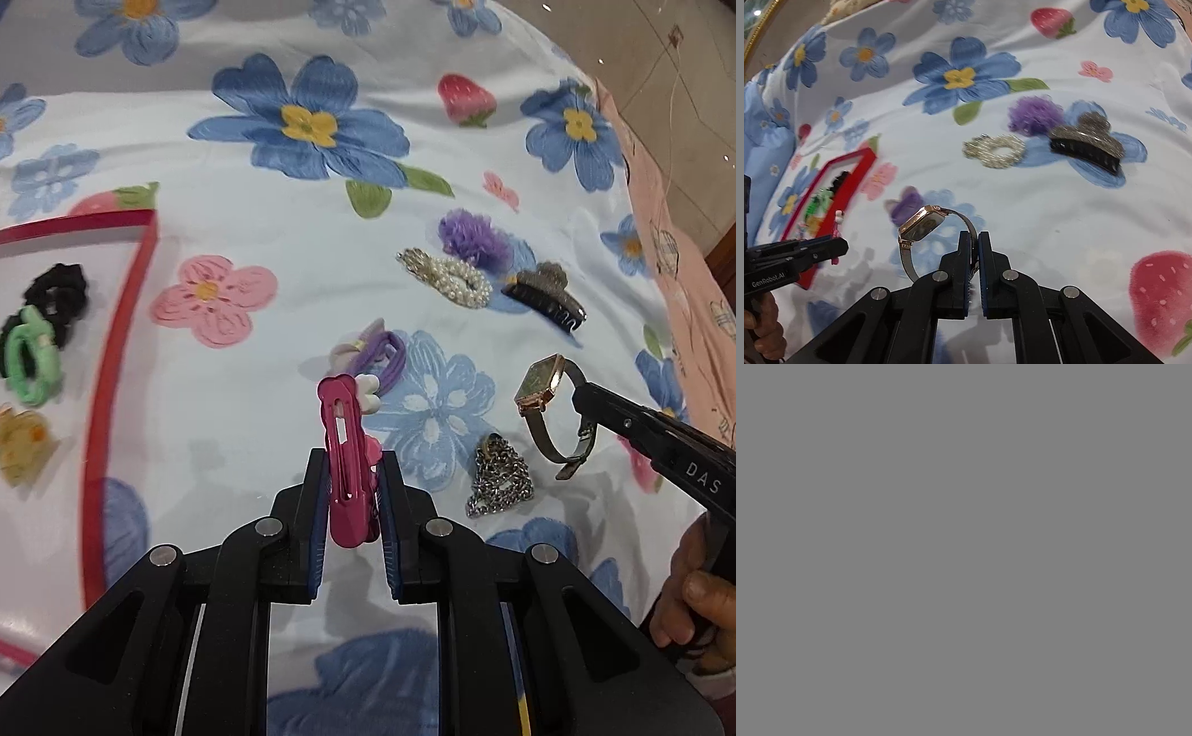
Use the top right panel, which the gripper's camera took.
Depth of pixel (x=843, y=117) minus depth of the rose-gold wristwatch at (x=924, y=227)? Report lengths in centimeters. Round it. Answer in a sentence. The additional distance from the camera to pixel (x=843, y=117), beyond the rose-gold wristwatch at (x=924, y=227), is 37 cm.
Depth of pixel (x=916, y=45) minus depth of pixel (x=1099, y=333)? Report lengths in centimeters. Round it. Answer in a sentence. The additional distance from the camera to pixel (x=916, y=45), beyond pixel (x=1099, y=333), is 38 cm.
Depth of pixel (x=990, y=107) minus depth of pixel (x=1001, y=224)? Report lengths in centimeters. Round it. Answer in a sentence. The additional distance from the camera to pixel (x=990, y=107), beyond pixel (x=1001, y=224), is 13 cm.
